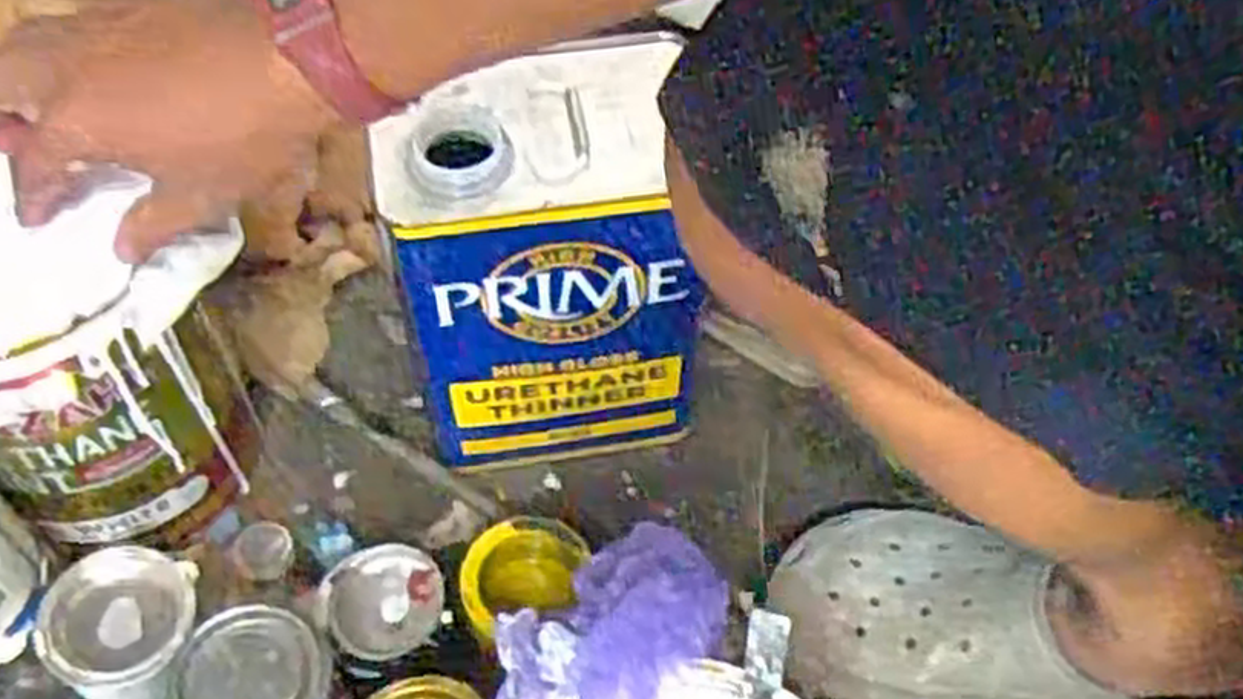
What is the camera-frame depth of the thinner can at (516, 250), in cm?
66.0
